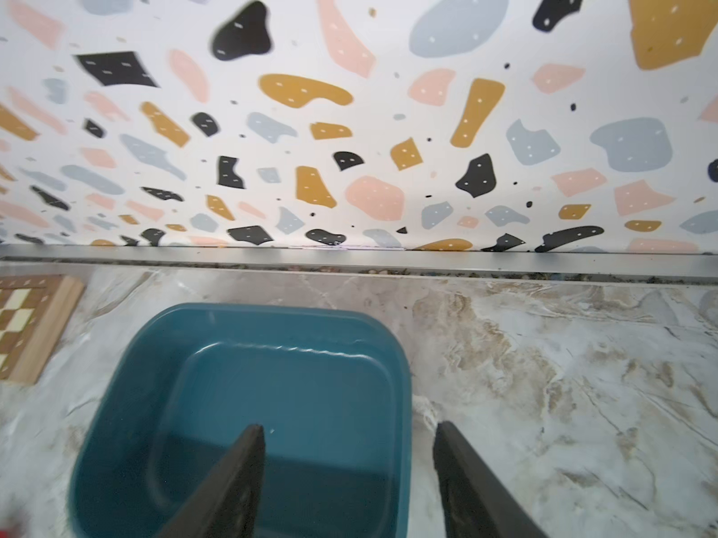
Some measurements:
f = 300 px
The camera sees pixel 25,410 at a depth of 324 millimeters.
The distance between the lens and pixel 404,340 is 284 millimeters.
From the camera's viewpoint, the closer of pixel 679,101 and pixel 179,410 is pixel 679,101.
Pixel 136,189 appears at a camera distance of 331 millimeters.
